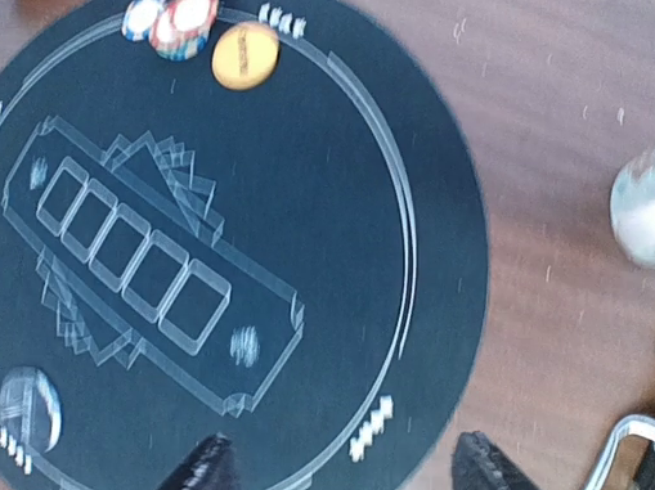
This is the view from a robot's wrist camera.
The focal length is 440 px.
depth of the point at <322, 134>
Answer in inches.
The point at <322, 134> sits about 11.0 in away.
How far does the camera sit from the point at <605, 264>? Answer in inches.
9.9 in.
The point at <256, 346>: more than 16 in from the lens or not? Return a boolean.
false
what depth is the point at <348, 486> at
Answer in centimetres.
Looks like 24.6 cm.
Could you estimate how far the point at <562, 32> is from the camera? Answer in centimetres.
The point at <562, 32> sits about 27.6 cm away.
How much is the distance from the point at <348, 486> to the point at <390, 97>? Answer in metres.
Approximately 0.254 m.
